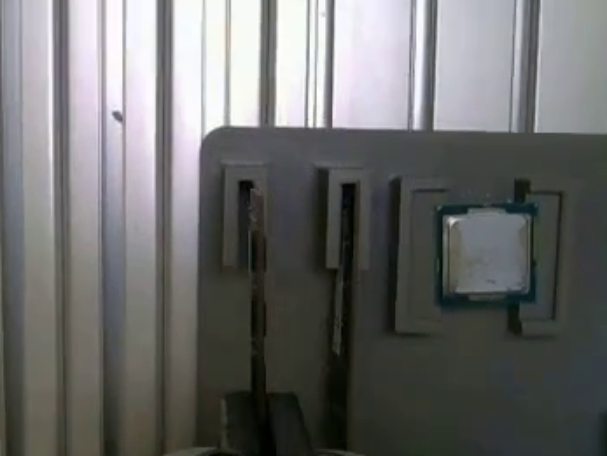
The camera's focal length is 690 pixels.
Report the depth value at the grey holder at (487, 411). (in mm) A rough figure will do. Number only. 279
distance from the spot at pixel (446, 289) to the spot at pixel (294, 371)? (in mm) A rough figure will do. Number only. 64
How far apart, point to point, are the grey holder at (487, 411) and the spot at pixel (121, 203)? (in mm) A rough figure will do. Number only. 163
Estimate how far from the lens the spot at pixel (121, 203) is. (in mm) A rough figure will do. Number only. 263
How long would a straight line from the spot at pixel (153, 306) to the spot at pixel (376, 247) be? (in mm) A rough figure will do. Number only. 89
